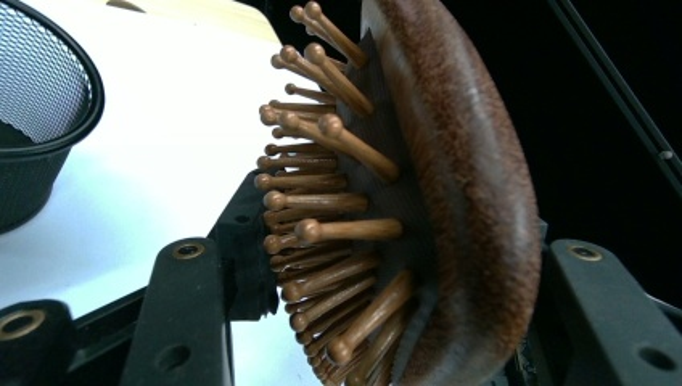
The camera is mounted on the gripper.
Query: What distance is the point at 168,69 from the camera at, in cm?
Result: Around 34 centimetres
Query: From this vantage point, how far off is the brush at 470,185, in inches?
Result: Around 2 inches
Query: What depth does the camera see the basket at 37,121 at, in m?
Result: Around 0.21 metres
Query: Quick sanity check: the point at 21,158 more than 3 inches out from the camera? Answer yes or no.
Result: Yes
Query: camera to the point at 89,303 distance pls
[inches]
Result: Around 8 inches
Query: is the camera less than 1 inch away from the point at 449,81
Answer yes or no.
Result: No
